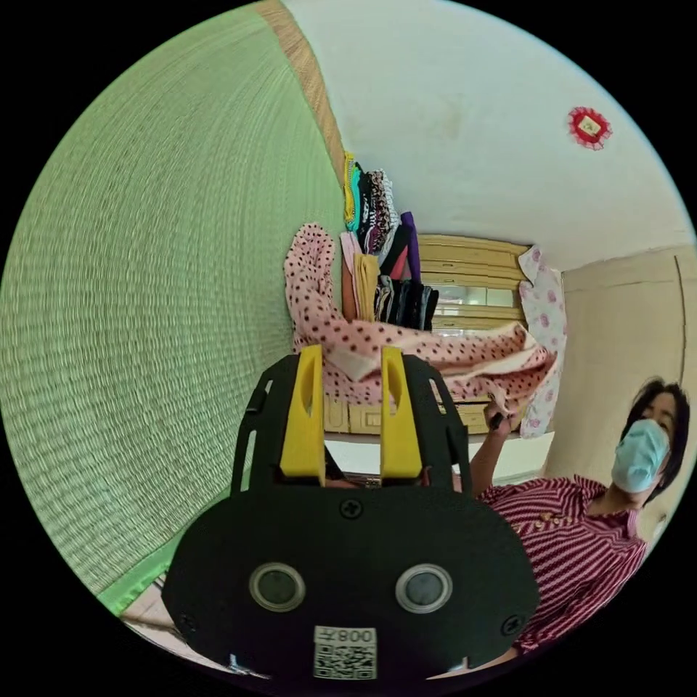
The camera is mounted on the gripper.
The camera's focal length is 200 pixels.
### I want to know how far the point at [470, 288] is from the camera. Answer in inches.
66.1 in.

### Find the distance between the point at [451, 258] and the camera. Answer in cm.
165.1 cm.

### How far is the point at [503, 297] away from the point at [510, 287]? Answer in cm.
13.0 cm.

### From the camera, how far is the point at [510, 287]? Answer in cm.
160.8 cm.

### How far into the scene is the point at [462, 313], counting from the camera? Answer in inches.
68.1 in.

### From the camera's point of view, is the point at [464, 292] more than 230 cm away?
No.

